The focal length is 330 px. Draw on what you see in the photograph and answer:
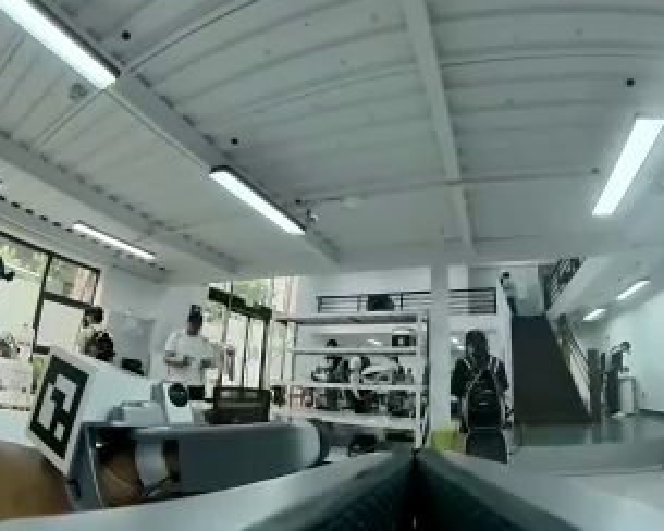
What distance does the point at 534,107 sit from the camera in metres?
1.95

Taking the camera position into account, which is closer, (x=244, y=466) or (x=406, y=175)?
(x=244, y=466)

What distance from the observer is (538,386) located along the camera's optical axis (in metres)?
5.19

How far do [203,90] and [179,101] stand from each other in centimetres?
25.6

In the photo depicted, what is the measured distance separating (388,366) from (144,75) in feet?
11.86

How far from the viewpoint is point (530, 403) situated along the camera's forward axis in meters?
5.06

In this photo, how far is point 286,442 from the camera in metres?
0.18

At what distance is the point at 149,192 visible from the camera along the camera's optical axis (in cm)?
374.6

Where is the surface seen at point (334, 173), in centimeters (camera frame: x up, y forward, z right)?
(87.1, 309.3, 0.5)

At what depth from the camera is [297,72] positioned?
210.1cm

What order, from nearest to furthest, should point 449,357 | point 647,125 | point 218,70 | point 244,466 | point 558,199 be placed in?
point 244,466 → point 647,125 → point 218,70 → point 558,199 → point 449,357

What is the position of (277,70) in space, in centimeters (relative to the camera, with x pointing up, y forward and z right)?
(129.8, 210.0, -40.7)

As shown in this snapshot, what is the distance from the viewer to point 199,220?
4331 mm

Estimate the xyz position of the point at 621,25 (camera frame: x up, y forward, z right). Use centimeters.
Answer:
(144.2, 117.8, 153.4)

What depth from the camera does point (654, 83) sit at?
1.39 metres

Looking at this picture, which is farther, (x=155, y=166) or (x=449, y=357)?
(x=449, y=357)

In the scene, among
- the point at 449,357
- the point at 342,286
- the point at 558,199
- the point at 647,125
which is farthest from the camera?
the point at 342,286

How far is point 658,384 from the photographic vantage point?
3.42m

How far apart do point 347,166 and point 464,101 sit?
1217 millimetres

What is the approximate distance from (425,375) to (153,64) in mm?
4023

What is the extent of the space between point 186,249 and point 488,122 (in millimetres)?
4337

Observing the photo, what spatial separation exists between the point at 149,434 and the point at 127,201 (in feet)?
15.19
